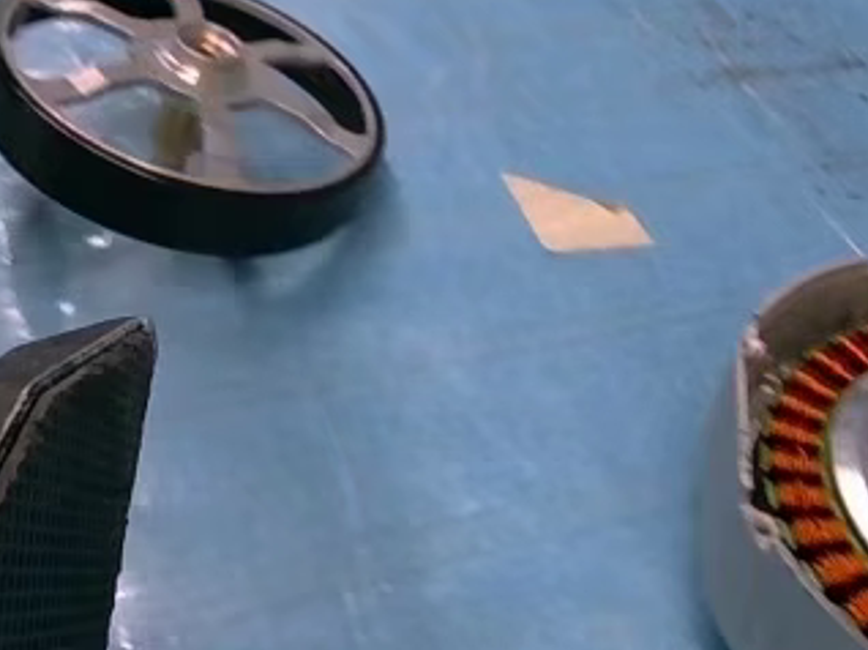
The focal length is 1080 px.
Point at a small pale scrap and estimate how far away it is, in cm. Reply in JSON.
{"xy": [569, 222], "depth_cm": 24.0}
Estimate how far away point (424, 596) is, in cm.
16.7
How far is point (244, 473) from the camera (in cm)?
18.3
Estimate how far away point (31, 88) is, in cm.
21.6
